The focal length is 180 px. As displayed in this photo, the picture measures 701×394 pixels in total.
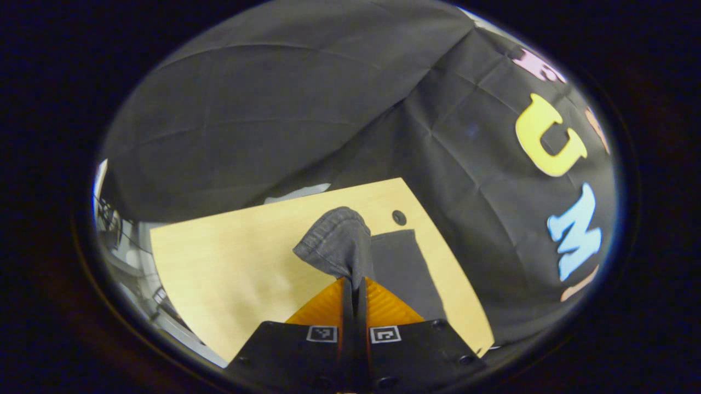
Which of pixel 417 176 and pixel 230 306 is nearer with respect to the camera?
pixel 230 306

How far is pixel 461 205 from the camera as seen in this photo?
0.616 m

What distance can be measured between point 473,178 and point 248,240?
0.765 m

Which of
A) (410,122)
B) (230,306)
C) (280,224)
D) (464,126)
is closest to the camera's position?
(230,306)

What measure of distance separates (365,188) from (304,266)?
34.0 centimetres

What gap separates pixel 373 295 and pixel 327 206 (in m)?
0.385

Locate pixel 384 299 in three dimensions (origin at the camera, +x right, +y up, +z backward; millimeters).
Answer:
(19, -65, -86)

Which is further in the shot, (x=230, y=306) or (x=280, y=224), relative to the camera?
(x=280, y=224)

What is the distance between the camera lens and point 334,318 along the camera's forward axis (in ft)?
0.220

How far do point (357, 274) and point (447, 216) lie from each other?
68.9cm

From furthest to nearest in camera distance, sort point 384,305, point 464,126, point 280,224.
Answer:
point 464,126
point 280,224
point 384,305

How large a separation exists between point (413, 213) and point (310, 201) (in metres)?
0.369

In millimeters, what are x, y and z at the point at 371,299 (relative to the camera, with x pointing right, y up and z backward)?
(12, -66, -88)

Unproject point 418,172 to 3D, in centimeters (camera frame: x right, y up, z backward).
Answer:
(31.5, 15.7, -77.6)

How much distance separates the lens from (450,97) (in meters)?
0.547

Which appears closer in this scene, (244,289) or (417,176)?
(244,289)

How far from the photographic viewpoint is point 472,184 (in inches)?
22.36

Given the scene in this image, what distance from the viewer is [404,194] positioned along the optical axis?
2.122 feet

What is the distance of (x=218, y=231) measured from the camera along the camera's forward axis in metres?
0.298

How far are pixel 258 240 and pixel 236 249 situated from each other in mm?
57

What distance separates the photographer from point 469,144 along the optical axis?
550 mm

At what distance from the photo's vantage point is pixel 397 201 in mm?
604

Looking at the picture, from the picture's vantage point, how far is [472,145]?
21.18 inches
